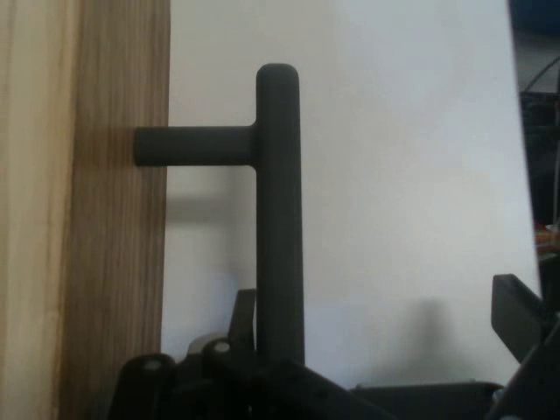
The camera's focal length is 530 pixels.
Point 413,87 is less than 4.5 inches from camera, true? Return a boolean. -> false
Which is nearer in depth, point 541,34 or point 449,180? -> point 449,180
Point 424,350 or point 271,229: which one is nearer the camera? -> point 271,229
